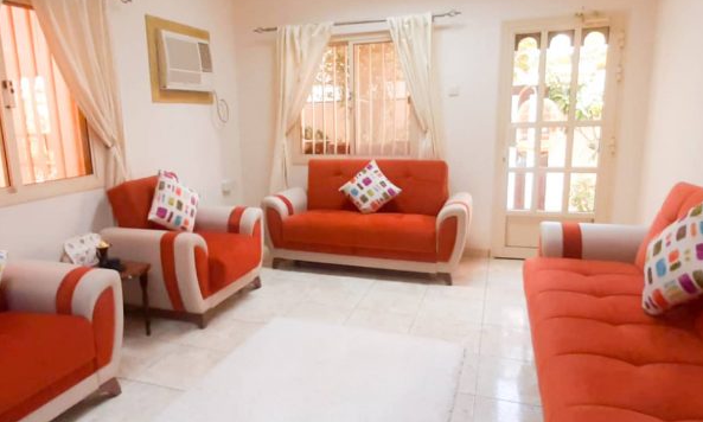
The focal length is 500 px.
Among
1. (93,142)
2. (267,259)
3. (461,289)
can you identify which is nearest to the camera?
(93,142)

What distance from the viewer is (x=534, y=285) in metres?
2.55

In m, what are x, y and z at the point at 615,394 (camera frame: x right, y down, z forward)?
(0.76, 0.54, 1.51)

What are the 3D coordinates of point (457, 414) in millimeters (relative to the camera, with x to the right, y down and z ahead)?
(453, 895, 2203)

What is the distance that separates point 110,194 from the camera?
319 centimetres

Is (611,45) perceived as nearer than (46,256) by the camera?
No

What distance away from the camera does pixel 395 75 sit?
4511 millimetres

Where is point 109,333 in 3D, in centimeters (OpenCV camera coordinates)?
(-112, 57, 218)

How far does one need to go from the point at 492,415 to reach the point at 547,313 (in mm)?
506

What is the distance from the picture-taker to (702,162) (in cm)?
289

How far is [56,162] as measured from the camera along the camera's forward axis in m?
3.01

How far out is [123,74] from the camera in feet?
11.1

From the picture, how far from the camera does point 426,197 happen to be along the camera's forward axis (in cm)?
428

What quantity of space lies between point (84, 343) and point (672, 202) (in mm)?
2837

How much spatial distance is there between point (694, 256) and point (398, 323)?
1.63 m

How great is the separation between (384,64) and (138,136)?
223 cm

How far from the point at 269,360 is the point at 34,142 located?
6.32 feet

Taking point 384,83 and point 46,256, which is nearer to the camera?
point 46,256

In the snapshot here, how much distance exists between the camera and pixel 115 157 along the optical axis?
3.24m

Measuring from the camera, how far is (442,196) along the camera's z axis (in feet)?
13.9

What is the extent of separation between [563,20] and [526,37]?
0.28 metres

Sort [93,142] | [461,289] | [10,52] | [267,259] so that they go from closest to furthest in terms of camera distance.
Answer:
[10,52] < [93,142] < [461,289] < [267,259]

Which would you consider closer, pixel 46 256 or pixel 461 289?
pixel 46 256
